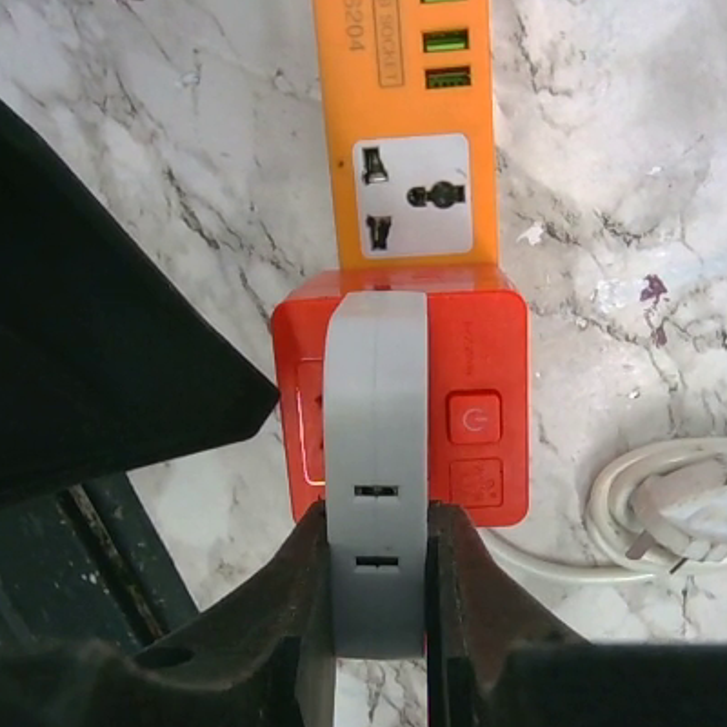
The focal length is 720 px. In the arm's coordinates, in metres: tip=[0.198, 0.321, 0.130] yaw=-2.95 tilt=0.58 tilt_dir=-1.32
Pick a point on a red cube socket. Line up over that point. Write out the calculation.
Red cube socket: at (478, 315)
Going straight down, the gripper lands at: (397, 518)
Offset right in the image ≈ 0.017 m
Offset up in the image ≈ 0.039 m
Image right, in the arm's axes = (cos(yaw), sin(yaw)) = (cos(-2.95), sin(-2.95)) = (-0.982, -0.190)
Image up, in the arm's axes = (-sin(yaw), cos(yaw)) = (0.190, -0.982)
Move = offset right × image right + offset up × image up = 0.017 × (-0.982, -0.190) + 0.039 × (0.190, -0.982) = (-0.009, -0.042) m
Target = tip + move = (0.198, 0.321) + (-0.009, -0.042) = (0.189, 0.279) m
Distance to move = √((-0.009)² + (-0.042)²) = 0.043 m
Lined up already (within 0.02 m)? 0.043 ≥ 0.02, so no
